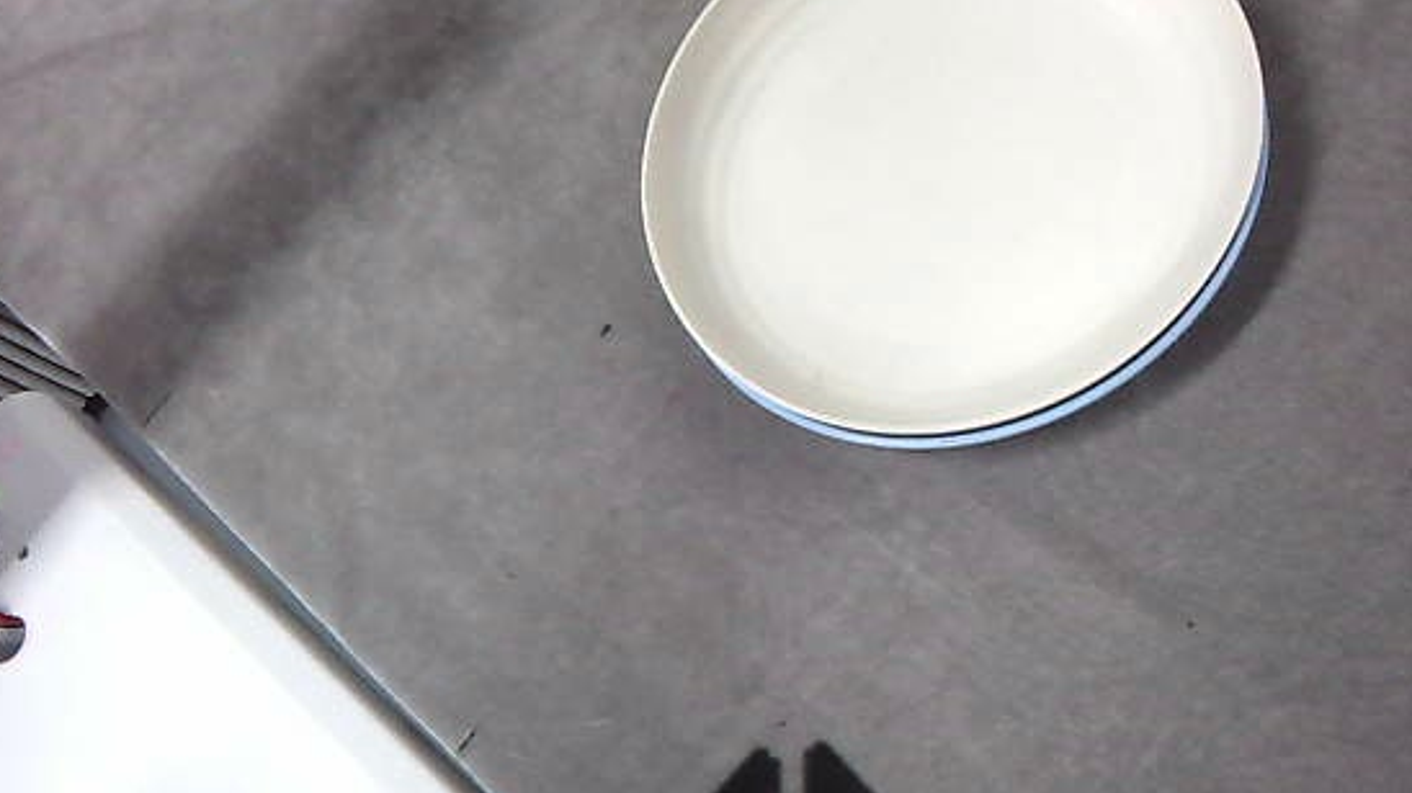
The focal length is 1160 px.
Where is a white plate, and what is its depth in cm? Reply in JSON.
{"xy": [949, 153], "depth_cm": 40.6}
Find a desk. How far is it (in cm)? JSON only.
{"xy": [1153, 719], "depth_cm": 33.3}
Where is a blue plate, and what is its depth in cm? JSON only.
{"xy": [1024, 423], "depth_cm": 35.1}
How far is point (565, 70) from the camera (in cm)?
48.5
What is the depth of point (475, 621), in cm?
41.3
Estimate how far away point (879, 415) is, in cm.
37.3
